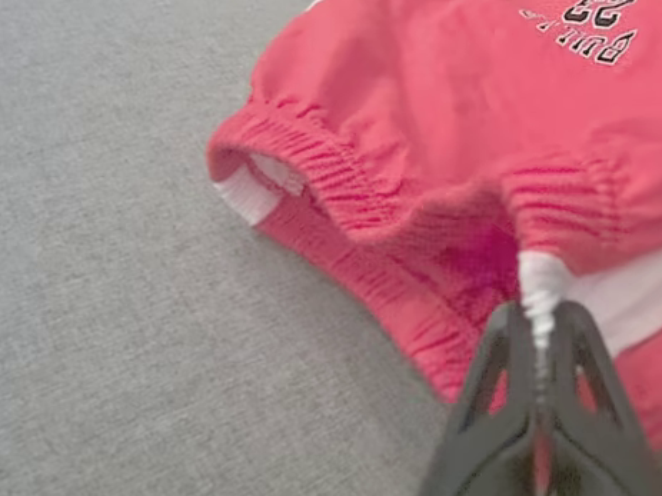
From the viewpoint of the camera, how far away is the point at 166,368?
21.3cm

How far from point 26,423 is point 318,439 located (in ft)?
0.236

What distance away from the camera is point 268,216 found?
24.3 centimetres

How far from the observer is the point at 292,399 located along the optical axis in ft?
0.674

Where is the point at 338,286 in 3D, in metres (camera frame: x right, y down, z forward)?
(0.003, 0.012, 0.232)

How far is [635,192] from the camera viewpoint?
114 mm

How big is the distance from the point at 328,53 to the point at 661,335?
0.168 metres

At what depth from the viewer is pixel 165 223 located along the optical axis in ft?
0.829

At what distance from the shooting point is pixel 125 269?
9.41 inches

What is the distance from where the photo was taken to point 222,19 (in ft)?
1.194

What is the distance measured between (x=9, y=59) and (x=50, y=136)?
0.066 metres

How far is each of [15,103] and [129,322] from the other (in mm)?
126

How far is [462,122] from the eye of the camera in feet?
0.848

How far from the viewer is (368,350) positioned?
21.6 cm

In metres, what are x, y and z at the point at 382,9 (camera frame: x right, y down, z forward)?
(0.023, -0.103, 0.309)

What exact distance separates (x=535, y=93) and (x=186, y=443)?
0.636 feet

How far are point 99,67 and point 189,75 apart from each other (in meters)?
0.036

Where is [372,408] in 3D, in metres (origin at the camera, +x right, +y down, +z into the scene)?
(0.012, 0.046, 0.203)
